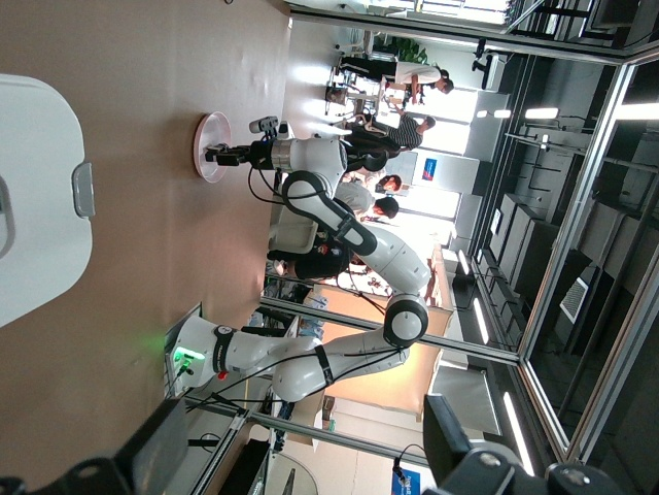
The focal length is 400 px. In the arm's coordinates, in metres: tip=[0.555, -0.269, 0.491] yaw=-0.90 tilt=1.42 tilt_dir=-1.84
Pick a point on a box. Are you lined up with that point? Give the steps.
Box: at (36, 196)
Spot straight below the gripper: left of the picture
Offset right in the picture ~ 0.154 m
Offset up in the picture ~ -0.136 m
Picture right, in the arm's axes = (cos(yaw), sin(yaw)) = (cos(-0.90), sin(-0.90)) = (0.622, -0.783)
Picture up, in the arm's axes = (-sin(yaw), cos(yaw)) = (0.783, 0.622)
Move = offset right * picture right + offset up * picture up = 0.154 * (0.622, -0.783) + (-0.136) * (0.783, 0.622) = (-0.011, -0.205) m
New position = tip + move = (0.555, -0.269) + (-0.011, -0.205) = (0.544, -0.474) m
Length of the move = sqrt((-0.011)**2 + (-0.205)**2) = 0.205 m
Lined up (within 0.02 m)? 0.205 >= 0.02, so no
